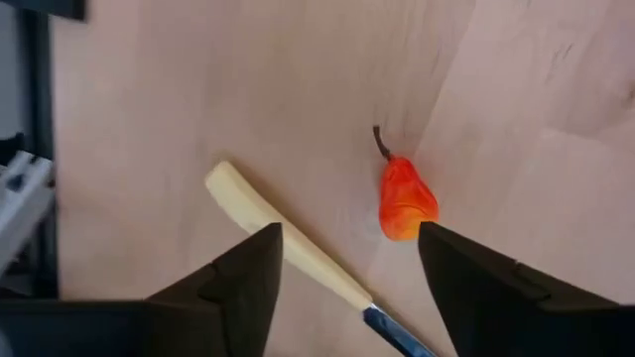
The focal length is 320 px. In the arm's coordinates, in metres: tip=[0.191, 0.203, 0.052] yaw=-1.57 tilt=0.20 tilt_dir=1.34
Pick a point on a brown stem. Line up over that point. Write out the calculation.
Brown stem: at (384, 150)
Going straight down, the gripper lands at: (361, 185)
Offset right in the image ≈ 0.010 m
Offset up in the image ≈ 0.018 m
Image right, in the arm's axes = (cos(yaw), sin(yaw)) = (cos(-1.57), sin(-1.57)) = (0.001, -1.000)
Image up, in the arm's axes = (-sin(yaw), cos(yaw)) = (1.000, 0.001)
Move = offset right × image right + offset up × image up = 0.010 × (0.001, -1.000) + 0.018 × (1.000, 0.001) = (0.018, -0.010) m
New position = tip + move = (0.191, 0.203) + (0.018, -0.010) = (0.209, 0.193) m
Distance to move = √(0.018² + (-0.010)²) = 0.021 m
Lined up before moving (within 0.02 m)? 0.021 ≥ 0.02, so no
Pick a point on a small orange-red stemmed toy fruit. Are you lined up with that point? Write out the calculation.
Small orange-red stemmed toy fruit: at (409, 207)
Going straight down, the gripper lands at: (361, 185)
Offset right in the image ≈ 0.022 m
Offset up in the image ≈ -0.002 m
Image right, in the arm's axes = (cos(yaw), sin(yaw)) = (cos(-1.57), sin(-1.57)) = (0.001, -1.000)
Image up, in the arm's axes = (-sin(yaw), cos(yaw)) = (1.000, 0.001)
Move = offset right × image right + offset up × image up = 0.022 × (0.001, -1.000) + (-0.002) × (1.000, 0.001) = (-0.002, -0.022) m
New position = tip + move = (0.191, 0.203) + (-0.002, -0.022) = (0.189, 0.181) m
Distance to move = √((-0.002)² + (-0.022)²) = 0.022 m
Lined up (within 0.02 m)? 0.022 ≥ 0.02, so no
